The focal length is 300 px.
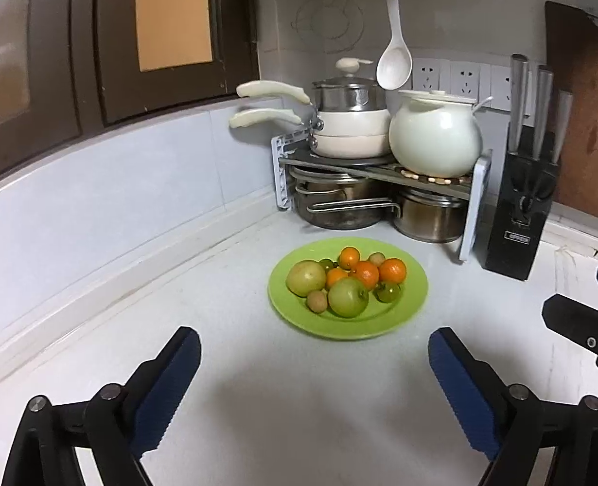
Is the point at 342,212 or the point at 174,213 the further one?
the point at 342,212

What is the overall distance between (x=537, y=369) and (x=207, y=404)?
1.244 feet

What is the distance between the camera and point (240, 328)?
0.369m

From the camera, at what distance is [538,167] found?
0.936ft

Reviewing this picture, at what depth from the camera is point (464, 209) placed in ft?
1.531

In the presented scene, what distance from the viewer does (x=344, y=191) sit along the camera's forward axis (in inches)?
20.51

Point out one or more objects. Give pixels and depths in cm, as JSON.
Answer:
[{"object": "white desk", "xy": [318, 413], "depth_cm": 25.8}, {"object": "fruits", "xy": [348, 287], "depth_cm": 35.1}, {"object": "green plate", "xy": [408, 314], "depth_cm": 34.0}]

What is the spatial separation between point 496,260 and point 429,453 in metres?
0.326

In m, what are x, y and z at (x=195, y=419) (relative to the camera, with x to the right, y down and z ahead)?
(-0.108, 0.179, 0.256)

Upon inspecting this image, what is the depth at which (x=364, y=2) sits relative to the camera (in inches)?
17.57

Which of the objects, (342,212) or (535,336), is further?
(342,212)

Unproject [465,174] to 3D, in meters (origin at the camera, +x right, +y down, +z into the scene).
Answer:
(0.261, -0.110, 0.411)

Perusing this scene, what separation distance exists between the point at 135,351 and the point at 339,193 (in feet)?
1.351

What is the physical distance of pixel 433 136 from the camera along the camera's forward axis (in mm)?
377

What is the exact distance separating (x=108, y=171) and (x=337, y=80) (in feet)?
1.378

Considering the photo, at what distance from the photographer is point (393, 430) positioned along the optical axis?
231mm

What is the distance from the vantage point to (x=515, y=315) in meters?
0.325
